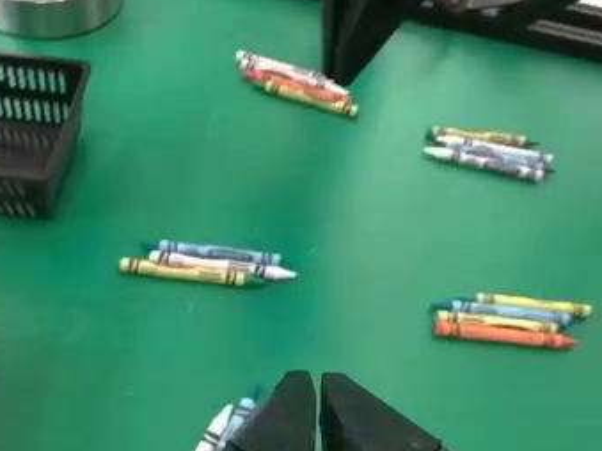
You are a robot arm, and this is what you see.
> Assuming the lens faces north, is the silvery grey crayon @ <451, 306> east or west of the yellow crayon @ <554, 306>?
west
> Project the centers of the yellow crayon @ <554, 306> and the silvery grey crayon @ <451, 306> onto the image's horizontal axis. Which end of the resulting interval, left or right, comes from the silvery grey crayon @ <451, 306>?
left
